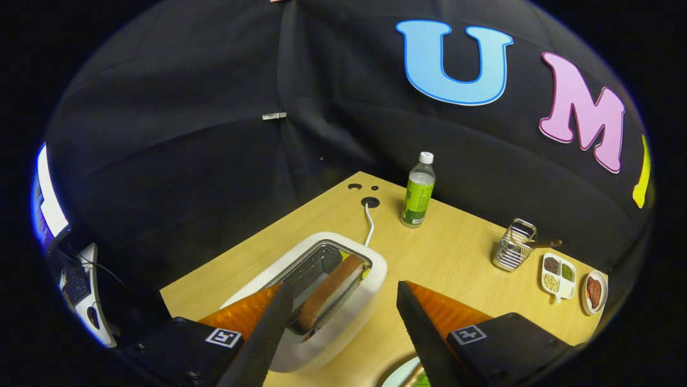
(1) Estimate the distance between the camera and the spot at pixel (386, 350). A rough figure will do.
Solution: Approximately 25 cm
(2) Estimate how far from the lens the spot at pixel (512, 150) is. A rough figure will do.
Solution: Approximately 44 cm
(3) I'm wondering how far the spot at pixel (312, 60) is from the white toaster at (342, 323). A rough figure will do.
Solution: Approximately 89 cm
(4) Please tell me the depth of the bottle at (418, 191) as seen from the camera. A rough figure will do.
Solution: Approximately 47 cm
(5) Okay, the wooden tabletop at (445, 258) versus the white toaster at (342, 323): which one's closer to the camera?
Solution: The white toaster
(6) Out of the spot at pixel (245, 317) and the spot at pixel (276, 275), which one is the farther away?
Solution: The spot at pixel (276, 275)
